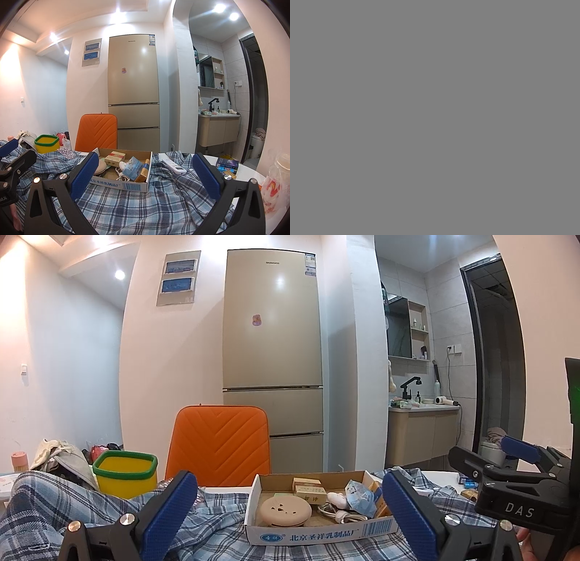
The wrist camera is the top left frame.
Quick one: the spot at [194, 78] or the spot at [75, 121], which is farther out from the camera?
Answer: The spot at [75, 121], I'd say.
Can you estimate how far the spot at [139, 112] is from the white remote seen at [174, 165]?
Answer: Around 82 cm.
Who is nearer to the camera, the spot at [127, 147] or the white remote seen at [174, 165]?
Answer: The white remote seen at [174, 165] is in front.
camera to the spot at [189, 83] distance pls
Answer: It's about 118 cm away.
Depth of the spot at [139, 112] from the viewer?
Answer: About 112 cm from the camera.
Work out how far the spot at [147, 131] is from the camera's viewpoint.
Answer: Somewhere near 115 cm.
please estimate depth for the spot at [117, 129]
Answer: Around 67 cm.
